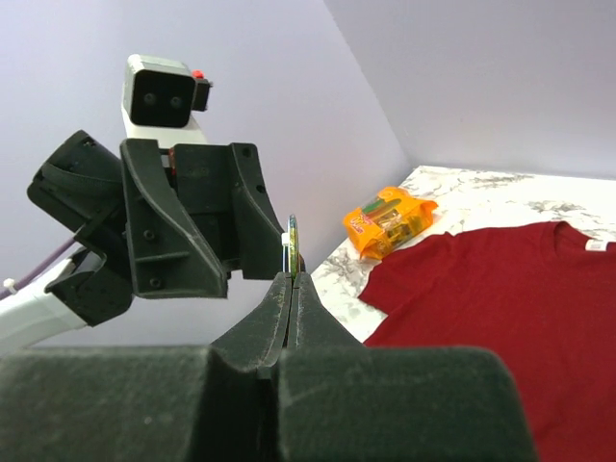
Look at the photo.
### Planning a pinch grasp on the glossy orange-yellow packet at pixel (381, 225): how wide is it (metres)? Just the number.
0.160

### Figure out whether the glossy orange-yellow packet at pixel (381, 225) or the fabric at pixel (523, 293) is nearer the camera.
fabric

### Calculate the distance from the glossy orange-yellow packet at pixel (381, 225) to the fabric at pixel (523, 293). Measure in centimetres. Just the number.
29.5

